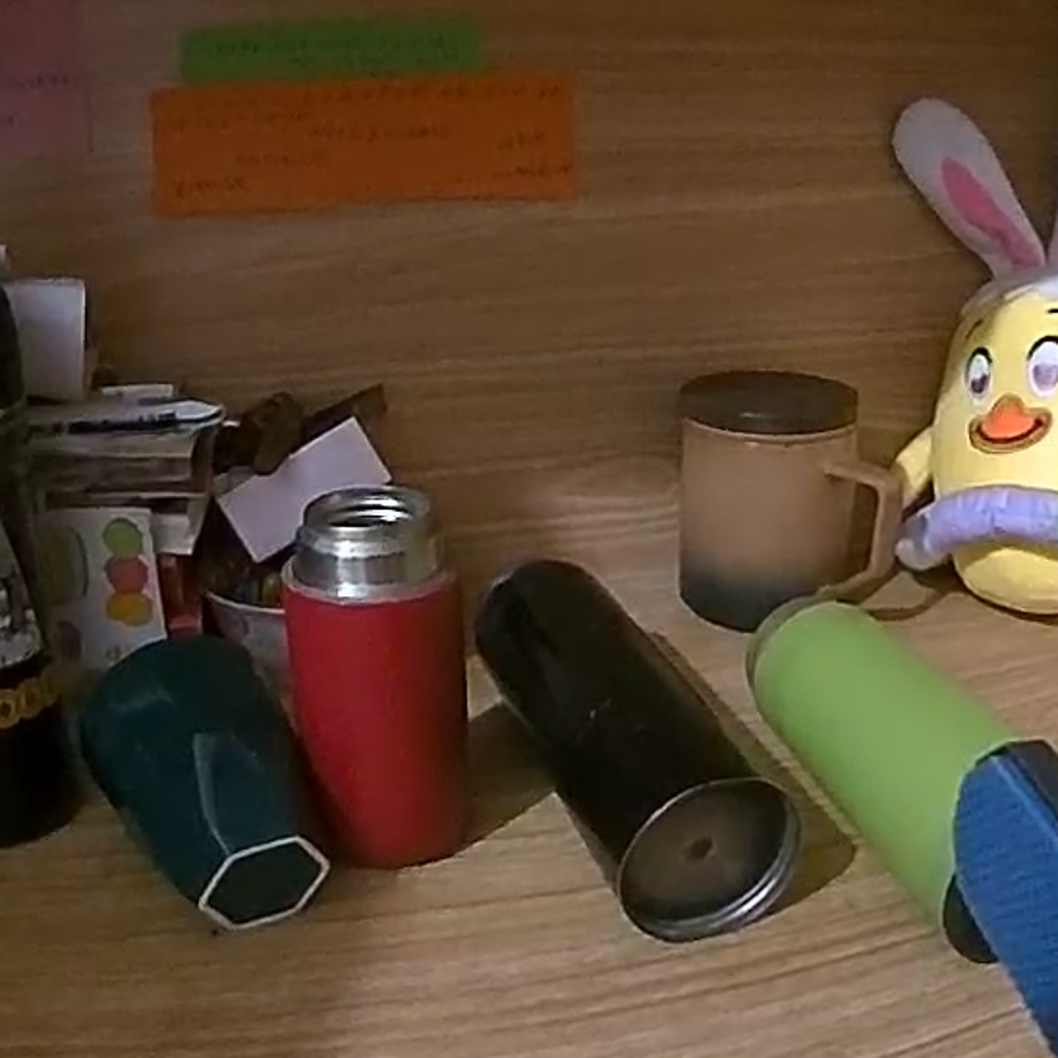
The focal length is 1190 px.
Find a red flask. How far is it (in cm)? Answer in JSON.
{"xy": [373, 618], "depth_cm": 37.3}
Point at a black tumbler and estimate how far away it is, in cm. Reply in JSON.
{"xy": [696, 836], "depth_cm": 35.1}
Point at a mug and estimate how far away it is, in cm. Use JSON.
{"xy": [771, 470], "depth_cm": 54.5}
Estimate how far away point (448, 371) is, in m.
0.598
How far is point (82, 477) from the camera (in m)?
0.453
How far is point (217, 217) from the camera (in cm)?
55.8
